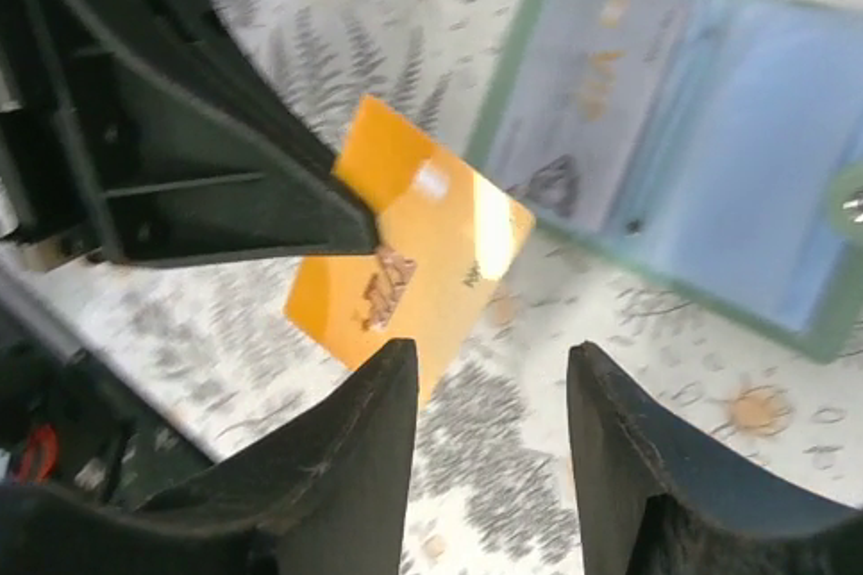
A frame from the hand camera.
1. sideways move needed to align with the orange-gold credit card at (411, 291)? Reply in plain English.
The left/right displacement of the orange-gold credit card at (411, 291) relative to the tool tip is 2.2 cm left.
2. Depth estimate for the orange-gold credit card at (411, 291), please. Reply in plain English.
The range from the camera to the orange-gold credit card at (411, 291) is 21.0 cm.
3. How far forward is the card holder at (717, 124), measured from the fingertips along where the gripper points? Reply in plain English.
The forward offset of the card holder at (717, 124) from the gripper's fingertips along the approach axis is 11.6 cm.
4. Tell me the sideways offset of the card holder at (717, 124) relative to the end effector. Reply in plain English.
Lining my fingers up with the card holder at (717, 124) takes a sideways move of 7.3 cm right.
